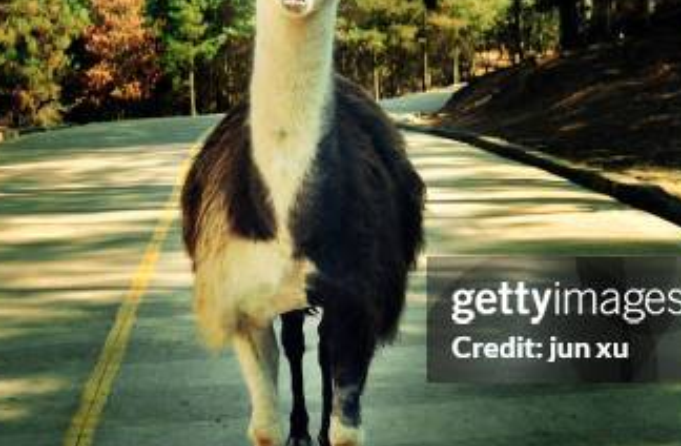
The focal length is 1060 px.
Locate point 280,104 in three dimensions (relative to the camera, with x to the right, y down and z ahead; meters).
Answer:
(-0.23, -0.45, 4.00)

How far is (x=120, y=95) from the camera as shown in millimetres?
63083

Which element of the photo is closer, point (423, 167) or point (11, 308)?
point (11, 308)

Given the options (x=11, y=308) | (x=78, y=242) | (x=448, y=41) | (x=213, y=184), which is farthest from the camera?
(x=448, y=41)

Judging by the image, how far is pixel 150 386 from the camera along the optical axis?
652cm

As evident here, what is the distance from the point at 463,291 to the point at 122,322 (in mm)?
2825

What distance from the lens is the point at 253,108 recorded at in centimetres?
408

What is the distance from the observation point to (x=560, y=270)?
9.45 metres

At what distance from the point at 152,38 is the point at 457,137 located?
44213 millimetres

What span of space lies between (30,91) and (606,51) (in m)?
37.3

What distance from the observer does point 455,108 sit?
109 feet

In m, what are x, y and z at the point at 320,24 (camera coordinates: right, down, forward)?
(-0.07, -0.74, 3.92)

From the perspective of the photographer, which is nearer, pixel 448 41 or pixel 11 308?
pixel 11 308

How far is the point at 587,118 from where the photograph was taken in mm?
21264

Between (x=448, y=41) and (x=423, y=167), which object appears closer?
(x=423, y=167)

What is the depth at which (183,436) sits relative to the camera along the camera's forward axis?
5676 mm

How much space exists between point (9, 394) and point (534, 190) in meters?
9.64

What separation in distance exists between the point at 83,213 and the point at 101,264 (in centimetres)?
370

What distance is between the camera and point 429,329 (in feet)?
25.8

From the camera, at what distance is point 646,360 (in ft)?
22.5

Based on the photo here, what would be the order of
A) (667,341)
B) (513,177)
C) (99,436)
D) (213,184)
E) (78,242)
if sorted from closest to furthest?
(213,184)
(99,436)
(667,341)
(78,242)
(513,177)

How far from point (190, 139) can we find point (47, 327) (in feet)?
59.7

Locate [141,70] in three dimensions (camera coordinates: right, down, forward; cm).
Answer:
(-1218, -934, 6448)
